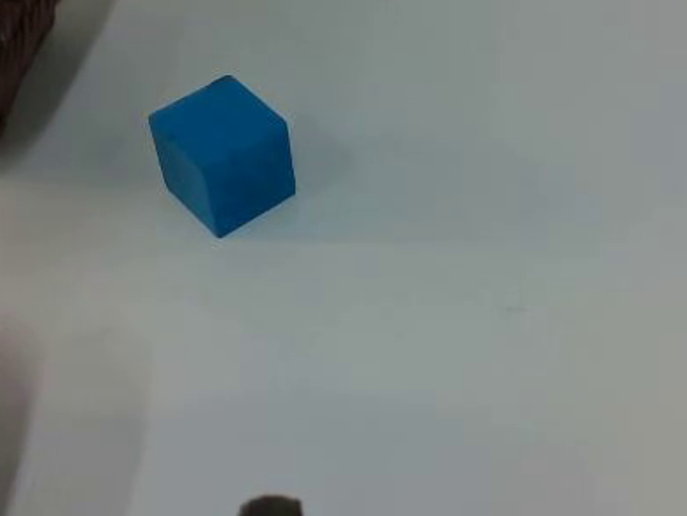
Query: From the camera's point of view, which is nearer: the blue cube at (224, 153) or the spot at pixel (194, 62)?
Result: The blue cube at (224, 153)
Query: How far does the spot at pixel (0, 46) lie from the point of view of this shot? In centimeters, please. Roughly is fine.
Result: 53 cm
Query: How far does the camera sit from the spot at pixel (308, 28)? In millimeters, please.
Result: 635 mm
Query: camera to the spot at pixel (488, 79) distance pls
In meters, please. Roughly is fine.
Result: 0.60 m
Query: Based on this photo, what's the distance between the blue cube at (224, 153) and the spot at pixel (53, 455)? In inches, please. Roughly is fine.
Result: 6 in
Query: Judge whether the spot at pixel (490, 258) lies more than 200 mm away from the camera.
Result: Yep
